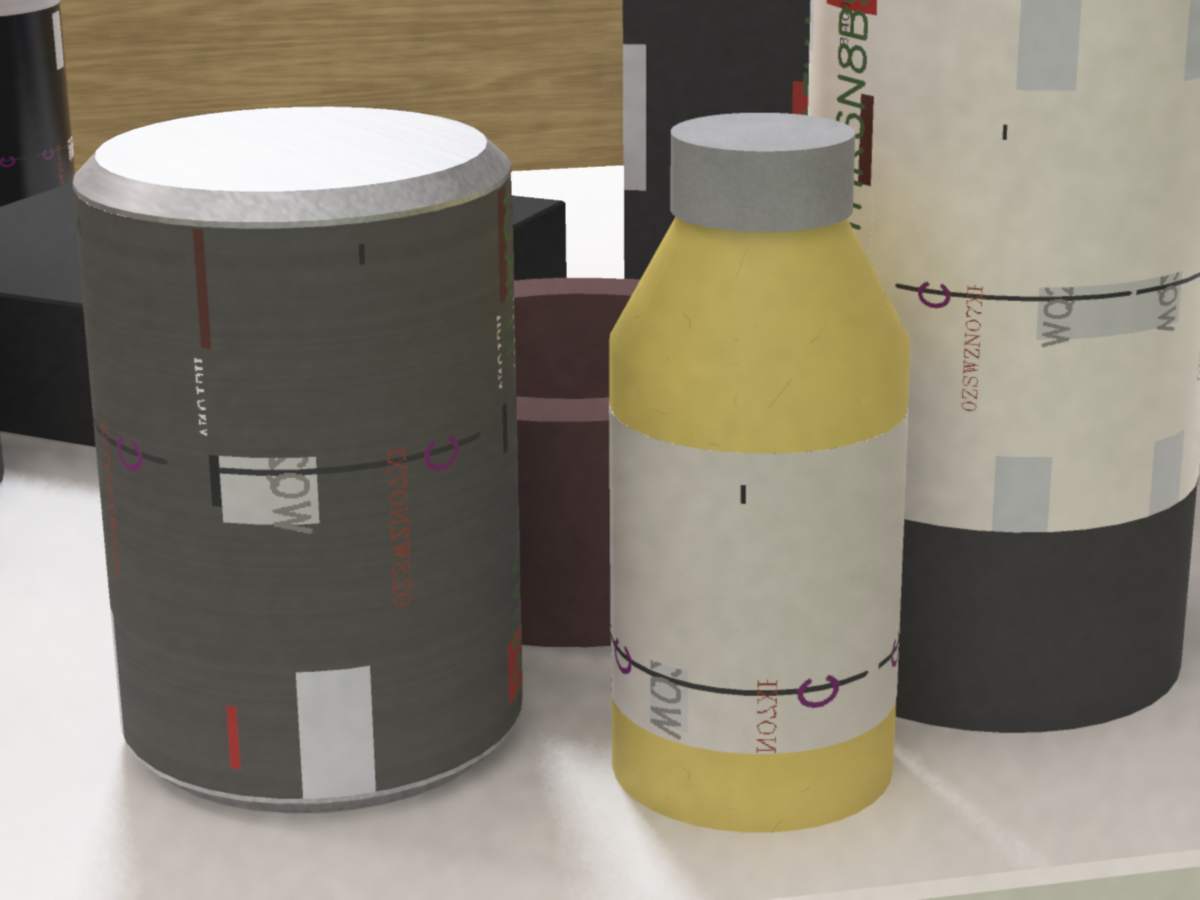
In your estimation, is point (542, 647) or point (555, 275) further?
point (555, 275)

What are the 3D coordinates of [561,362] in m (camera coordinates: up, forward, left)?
(0.020, 0.528, 0.009)

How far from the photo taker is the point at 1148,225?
0.390 meters

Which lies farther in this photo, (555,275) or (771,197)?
(555,275)

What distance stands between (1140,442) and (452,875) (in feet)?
0.472

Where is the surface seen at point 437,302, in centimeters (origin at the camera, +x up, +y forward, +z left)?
(2.4, 36.7, 2.6)

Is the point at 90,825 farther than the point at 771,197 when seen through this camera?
Yes

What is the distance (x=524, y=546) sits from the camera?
0.449 m

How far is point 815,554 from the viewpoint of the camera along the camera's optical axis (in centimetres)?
36.9

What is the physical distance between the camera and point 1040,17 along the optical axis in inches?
14.71

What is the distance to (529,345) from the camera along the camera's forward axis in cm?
52.5

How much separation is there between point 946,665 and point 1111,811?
42mm

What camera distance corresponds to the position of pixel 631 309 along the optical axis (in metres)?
0.376

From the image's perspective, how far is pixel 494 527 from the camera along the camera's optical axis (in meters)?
0.392

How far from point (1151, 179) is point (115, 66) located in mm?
791

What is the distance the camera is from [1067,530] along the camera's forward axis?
40.5cm
